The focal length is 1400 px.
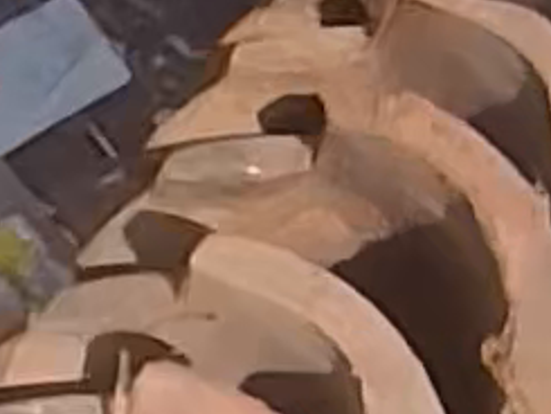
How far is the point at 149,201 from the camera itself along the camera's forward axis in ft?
1.010

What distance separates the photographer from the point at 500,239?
0.867ft

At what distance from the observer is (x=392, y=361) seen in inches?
9.78

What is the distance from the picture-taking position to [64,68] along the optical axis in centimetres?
133.7

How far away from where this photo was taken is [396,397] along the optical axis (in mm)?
248

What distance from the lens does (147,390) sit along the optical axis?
25.4 cm

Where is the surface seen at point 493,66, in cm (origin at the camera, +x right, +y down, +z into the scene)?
(4.5, -2.9, 28.9)

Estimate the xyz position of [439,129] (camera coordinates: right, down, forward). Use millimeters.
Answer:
(31, -15, 267)

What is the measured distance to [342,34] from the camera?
311mm

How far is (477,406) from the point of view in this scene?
0.942 ft

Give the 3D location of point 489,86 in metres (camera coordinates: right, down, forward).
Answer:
(0.044, -0.025, 0.292)

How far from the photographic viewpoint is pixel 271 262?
256mm
